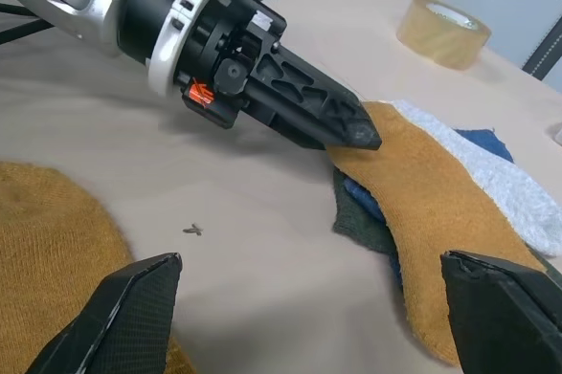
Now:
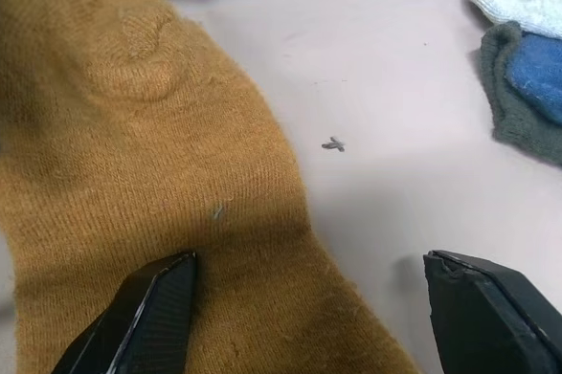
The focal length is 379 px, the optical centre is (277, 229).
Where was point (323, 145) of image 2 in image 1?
[184, 230]
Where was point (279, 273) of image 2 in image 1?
hidden
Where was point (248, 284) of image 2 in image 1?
hidden
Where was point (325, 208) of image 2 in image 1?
hidden
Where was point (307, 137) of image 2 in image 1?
[174, 225]
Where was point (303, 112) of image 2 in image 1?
[175, 205]
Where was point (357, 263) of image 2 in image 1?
[192, 324]
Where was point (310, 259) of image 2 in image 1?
hidden
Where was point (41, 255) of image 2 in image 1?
out of view
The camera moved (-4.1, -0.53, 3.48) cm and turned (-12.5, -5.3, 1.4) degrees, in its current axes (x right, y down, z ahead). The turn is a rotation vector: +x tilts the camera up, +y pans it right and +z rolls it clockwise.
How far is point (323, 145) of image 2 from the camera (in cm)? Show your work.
In image 1: (184, 230)
Lens distortion: small
Without the rotation = (184, 230) rotated by (12.5, 5.3, -1.4) degrees = (218, 149)
Disparity in x = 218 - 323 = -105 px
Pixels from centre = 218 - 277 = -59 px
Depth = (focal length × move right - pixels from centre × move ahead) / disparity = (379 × (-4.1) - (-59) × 3.48) / (-105) = (-1553.9 - (-205.32)) / (-105) = -1348.58 / (-105) = 12.8 cm
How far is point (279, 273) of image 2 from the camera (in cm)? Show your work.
In image 1: hidden, so can't triangulate
Estimated depth ≈ 9.9 cm
